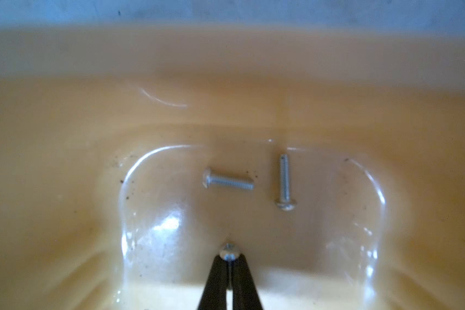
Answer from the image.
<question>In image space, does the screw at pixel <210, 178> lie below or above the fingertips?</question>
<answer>above</answer>
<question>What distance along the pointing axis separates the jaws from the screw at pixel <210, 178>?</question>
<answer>approx. 1.3 cm</answer>
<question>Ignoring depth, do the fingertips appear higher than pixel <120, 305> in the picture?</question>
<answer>yes</answer>
